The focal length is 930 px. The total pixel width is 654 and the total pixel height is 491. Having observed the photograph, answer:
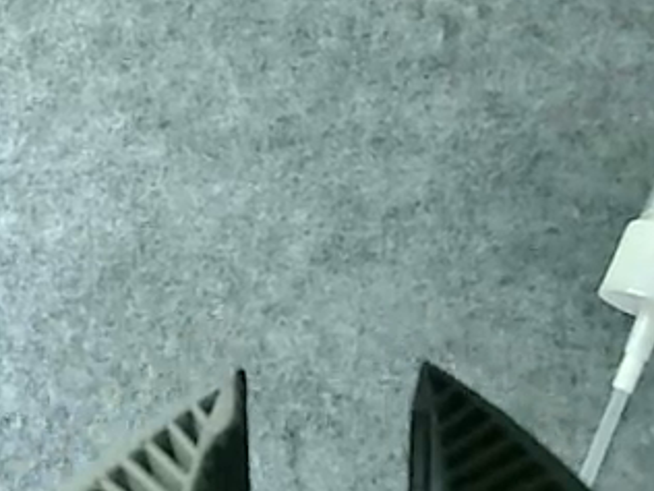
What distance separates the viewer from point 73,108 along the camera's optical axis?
0.231 meters

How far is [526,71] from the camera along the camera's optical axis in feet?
0.668

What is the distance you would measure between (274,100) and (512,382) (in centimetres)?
8.4

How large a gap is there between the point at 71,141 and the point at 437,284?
3.81 inches

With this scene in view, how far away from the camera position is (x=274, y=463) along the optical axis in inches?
8.36

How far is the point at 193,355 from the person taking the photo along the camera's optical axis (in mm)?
219

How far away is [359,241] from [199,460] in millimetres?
107

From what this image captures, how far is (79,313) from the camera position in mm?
227

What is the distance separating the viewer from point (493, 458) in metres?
0.109

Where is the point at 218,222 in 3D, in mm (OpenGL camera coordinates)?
(-26, 5, -220)

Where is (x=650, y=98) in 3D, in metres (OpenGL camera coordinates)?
(0.068, 0.031, -0.197)

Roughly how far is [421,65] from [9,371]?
0.124 m

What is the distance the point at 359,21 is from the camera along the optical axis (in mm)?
214

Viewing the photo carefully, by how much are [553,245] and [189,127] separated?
8.9 cm

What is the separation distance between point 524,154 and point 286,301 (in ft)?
0.206

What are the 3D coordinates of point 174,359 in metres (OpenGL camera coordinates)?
(-0.036, -0.027, -0.220)

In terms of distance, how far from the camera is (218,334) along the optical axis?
21.8 cm

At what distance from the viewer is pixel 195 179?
0.728 feet
